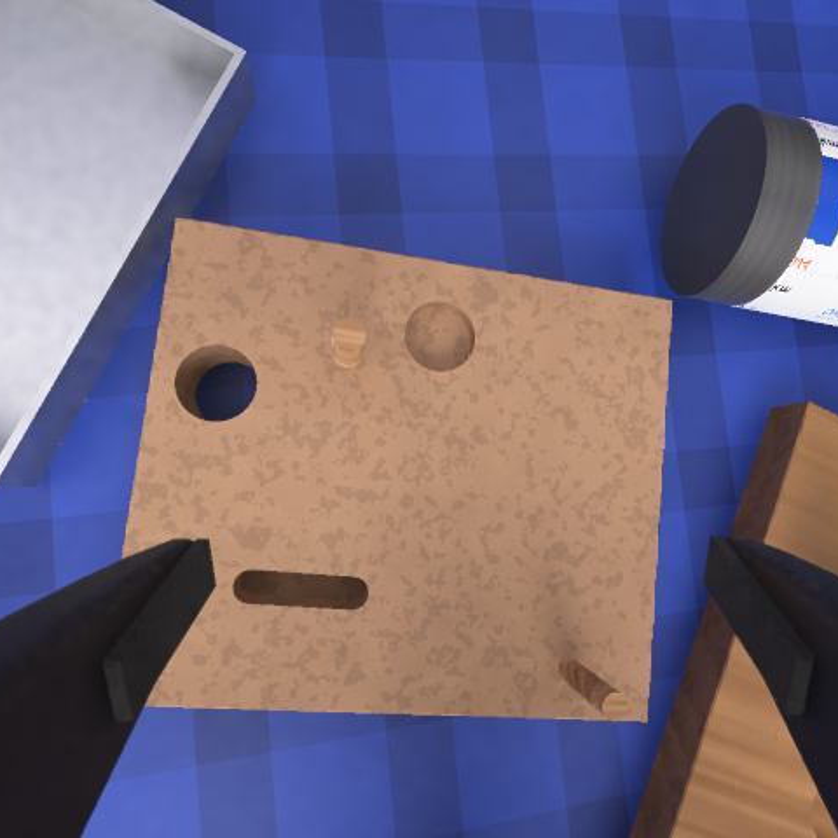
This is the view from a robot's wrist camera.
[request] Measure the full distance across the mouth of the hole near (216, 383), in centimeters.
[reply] 1.8
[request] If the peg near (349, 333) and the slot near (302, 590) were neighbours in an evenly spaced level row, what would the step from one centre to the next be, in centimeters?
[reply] 5.6
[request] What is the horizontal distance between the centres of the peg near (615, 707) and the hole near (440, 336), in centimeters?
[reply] 8.9
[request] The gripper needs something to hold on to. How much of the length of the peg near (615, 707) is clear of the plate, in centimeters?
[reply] 2.7
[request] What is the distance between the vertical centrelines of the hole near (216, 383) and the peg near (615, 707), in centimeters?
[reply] 11.0
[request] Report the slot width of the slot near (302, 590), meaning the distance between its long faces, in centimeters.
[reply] 0.8
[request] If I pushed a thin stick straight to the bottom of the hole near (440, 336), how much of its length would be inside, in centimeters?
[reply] 0.5
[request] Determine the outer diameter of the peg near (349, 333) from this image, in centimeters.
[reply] 0.7
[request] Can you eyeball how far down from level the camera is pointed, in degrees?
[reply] 81
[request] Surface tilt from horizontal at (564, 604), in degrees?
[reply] 0
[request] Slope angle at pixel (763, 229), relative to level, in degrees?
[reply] 36
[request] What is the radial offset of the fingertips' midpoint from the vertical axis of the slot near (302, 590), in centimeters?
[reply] 3.0
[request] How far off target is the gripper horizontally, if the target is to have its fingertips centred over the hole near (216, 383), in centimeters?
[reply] 5.9
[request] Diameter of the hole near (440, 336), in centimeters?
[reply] 1.8
